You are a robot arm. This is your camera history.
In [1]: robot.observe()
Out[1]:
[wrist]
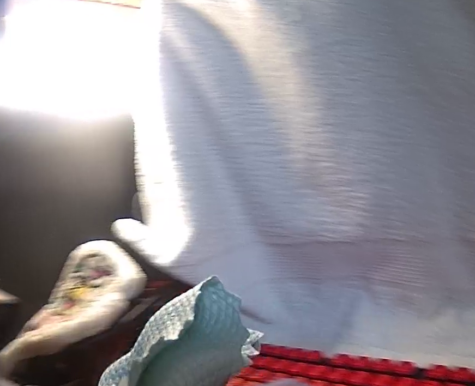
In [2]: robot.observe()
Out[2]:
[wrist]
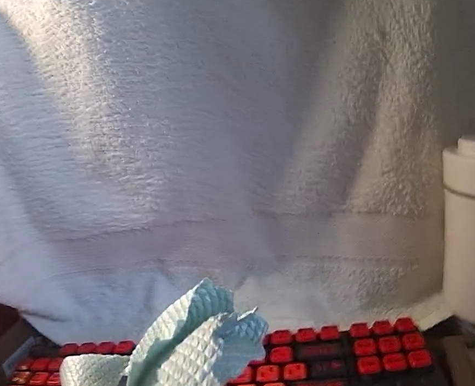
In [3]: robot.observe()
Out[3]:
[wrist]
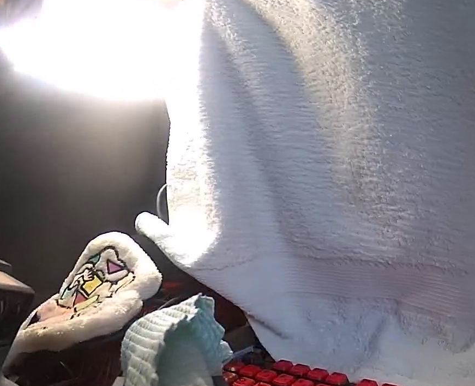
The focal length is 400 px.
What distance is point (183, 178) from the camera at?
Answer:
Its depth is about 16.6 inches.
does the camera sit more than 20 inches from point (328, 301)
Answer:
No.
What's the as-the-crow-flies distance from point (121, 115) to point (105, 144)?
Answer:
Best guess: 1.8 inches.
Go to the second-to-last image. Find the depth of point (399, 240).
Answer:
The depth is 12.8 inches.
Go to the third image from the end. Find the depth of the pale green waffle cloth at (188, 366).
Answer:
Depth: 3.8 inches.
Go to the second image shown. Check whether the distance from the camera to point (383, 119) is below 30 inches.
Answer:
Yes.
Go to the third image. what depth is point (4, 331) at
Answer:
I'd estimate 6.1 inches.
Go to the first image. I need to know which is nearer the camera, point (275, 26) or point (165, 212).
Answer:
That's point (275, 26).
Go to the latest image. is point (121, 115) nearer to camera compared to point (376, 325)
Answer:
No.
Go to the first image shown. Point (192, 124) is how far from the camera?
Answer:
It's about 15.6 inches away.
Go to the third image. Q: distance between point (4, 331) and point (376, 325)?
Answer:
Roughly 11.6 inches.
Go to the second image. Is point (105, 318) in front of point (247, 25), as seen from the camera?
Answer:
No.
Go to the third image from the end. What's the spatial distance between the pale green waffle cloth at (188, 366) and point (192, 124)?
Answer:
About 12.7 inches, straight-line.
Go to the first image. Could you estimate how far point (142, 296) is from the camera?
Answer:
Its depth is about 14.2 inches.
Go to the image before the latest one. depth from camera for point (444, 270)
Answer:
12.9 inches or so.
